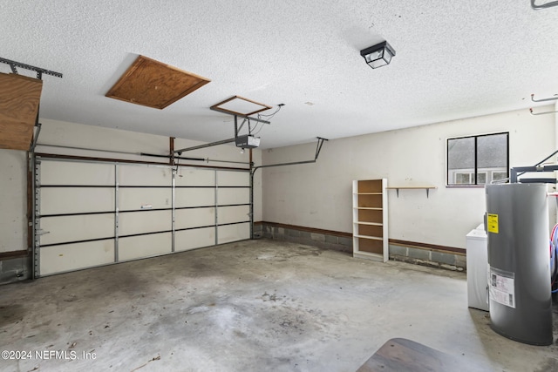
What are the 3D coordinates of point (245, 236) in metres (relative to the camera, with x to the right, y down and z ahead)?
(-0.94, 1.42, 7.21)

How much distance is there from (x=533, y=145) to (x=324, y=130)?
313 cm

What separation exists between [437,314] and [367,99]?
268 centimetres

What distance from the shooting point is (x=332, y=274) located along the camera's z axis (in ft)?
13.9

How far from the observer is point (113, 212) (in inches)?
196

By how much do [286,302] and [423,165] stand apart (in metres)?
3.47

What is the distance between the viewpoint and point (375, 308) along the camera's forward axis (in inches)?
118

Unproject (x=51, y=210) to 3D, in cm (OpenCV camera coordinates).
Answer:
(-385, 41, 434)

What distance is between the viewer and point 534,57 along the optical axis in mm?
2264

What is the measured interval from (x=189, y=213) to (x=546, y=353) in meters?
5.90

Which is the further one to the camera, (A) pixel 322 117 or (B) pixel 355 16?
(A) pixel 322 117

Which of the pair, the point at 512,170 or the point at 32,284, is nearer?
the point at 512,170

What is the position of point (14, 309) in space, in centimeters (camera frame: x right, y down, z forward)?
(-315, 147, 306)

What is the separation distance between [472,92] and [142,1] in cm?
355

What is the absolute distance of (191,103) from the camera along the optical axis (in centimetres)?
347

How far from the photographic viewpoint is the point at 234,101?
3.41 m

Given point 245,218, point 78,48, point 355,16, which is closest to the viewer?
point 355,16

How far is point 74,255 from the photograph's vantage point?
14.9 feet

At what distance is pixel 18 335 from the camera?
2508 mm

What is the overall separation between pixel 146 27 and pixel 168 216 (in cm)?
454

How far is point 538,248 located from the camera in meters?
2.29

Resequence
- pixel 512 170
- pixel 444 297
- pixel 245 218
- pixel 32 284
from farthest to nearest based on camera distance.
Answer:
pixel 245 218
pixel 32 284
pixel 444 297
pixel 512 170

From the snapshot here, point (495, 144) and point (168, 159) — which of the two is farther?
point (495, 144)
